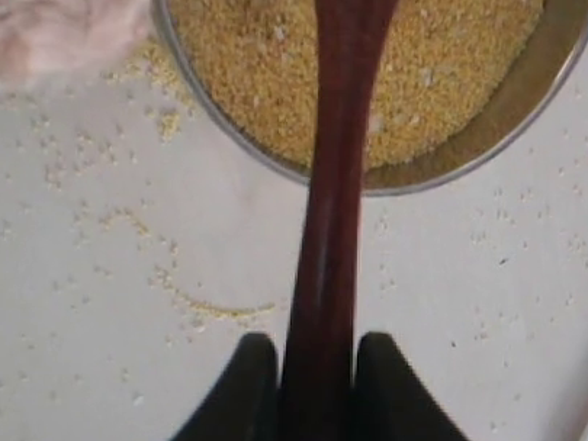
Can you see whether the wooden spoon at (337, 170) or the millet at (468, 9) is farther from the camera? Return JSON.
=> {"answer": "millet"}
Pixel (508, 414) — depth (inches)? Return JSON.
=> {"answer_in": 14.0}
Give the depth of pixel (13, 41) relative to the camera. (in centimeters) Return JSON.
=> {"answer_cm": 14.1}
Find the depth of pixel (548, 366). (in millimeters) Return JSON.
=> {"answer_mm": 354}
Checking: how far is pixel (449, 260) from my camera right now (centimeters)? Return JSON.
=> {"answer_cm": 31.1}
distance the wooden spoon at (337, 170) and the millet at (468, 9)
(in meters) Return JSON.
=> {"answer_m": 0.140}
